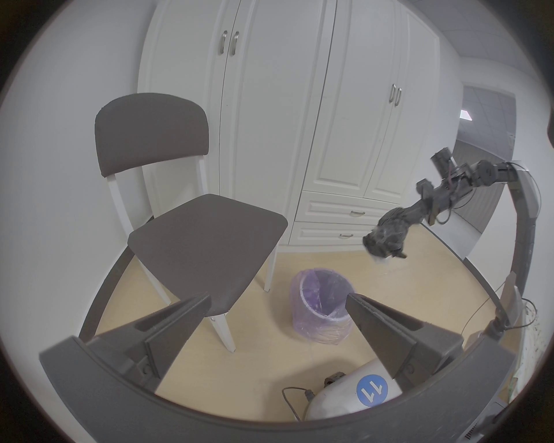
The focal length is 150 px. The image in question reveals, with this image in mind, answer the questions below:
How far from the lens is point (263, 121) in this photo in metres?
0.54

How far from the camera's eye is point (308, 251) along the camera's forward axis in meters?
1.02

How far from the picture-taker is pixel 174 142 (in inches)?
14.80

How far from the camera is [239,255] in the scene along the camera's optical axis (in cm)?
33.2

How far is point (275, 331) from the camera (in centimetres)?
55.6

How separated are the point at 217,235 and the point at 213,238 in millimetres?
13

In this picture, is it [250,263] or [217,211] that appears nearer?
[250,263]

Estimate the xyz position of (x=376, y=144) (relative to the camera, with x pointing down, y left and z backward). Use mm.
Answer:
(-407, -522, -639)

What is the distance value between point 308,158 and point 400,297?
1.04 m

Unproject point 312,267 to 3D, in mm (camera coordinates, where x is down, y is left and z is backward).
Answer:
(284, -228, -909)

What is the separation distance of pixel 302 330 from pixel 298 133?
0.78 m

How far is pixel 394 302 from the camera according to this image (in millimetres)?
708

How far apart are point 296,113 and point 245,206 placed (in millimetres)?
441

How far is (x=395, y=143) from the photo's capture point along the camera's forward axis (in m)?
0.64

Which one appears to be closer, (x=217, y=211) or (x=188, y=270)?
(x=188, y=270)

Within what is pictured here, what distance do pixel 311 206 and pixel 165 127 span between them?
72.1 cm

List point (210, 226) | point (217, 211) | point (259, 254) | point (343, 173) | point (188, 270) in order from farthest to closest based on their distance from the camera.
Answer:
point (343, 173) > point (217, 211) > point (210, 226) > point (259, 254) > point (188, 270)

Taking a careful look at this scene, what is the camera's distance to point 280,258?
0.94m

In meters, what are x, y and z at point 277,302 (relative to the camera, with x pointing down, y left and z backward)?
(0.395, -0.003, -0.678)

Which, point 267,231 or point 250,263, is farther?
point 267,231

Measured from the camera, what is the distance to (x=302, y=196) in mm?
758

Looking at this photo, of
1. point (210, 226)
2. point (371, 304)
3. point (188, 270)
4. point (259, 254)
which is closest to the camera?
point (371, 304)

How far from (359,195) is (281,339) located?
844mm
